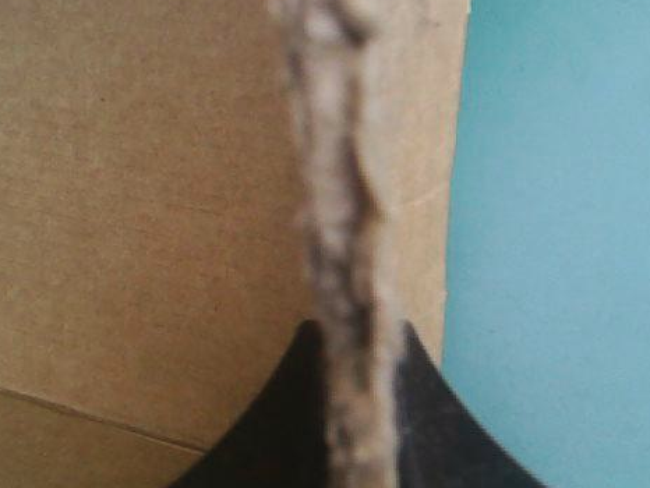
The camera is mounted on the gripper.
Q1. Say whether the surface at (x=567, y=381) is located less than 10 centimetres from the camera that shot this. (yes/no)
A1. No

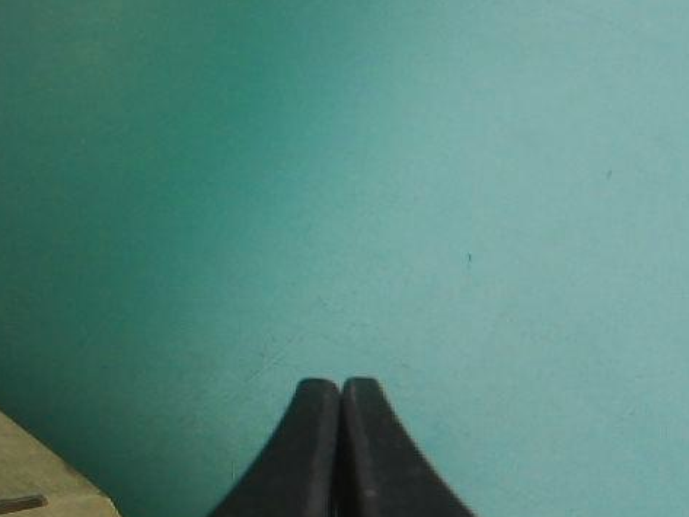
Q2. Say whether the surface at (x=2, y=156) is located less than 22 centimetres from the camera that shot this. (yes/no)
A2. No

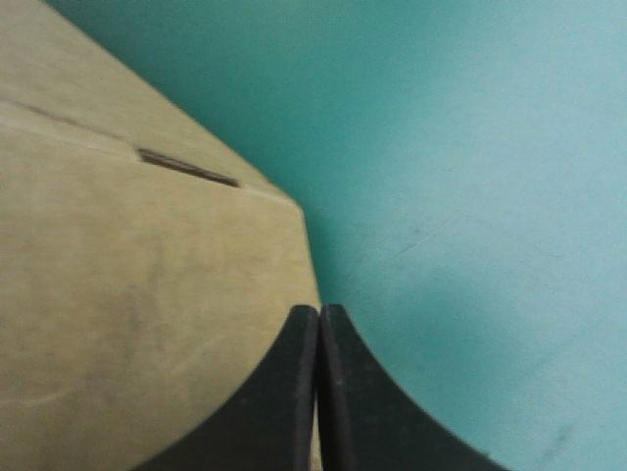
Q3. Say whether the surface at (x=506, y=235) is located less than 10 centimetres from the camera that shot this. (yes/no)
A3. No

